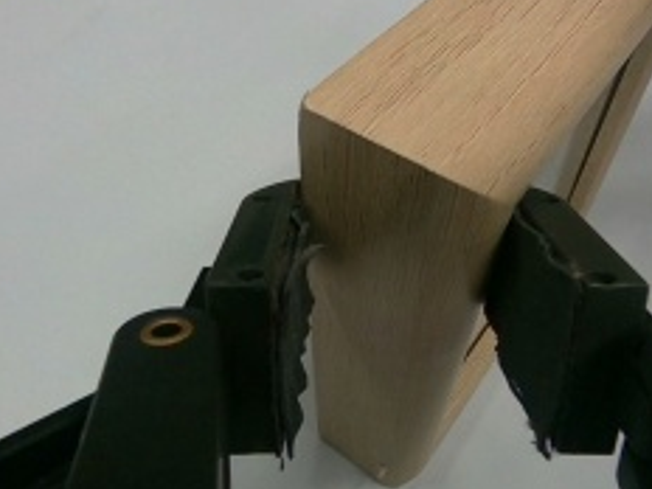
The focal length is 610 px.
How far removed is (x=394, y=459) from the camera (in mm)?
147

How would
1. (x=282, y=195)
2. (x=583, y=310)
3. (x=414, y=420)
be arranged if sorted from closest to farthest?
(x=583, y=310), (x=282, y=195), (x=414, y=420)

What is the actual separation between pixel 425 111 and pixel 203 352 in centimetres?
4.2

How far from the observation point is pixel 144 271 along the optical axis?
0.704 feet

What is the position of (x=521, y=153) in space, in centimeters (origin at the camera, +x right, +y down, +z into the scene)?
(2.6, -1.2, 7.9)

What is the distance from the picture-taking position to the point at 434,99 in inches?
3.25

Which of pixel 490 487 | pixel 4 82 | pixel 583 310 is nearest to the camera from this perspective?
pixel 583 310

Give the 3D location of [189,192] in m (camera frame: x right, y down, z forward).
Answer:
(-0.053, -0.020, 0.237)

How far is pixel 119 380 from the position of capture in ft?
0.207

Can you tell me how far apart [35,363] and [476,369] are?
0.443 feet

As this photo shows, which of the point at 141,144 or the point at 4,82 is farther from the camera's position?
the point at 4,82

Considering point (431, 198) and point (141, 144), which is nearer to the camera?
point (431, 198)

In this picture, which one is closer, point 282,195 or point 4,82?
point 282,195

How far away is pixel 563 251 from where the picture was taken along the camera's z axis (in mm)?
74

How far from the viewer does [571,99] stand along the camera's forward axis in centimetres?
8.6

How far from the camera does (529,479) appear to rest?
16.9 centimetres

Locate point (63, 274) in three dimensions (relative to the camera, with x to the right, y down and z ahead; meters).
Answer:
(-0.091, 0.010, 0.214)

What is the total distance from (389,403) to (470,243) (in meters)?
0.053

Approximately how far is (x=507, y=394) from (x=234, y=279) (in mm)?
134

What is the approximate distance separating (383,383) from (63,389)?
0.115 m

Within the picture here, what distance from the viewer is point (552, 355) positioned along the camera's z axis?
0.241ft

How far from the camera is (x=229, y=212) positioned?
0.230m

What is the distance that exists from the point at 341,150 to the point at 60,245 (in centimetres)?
17.0
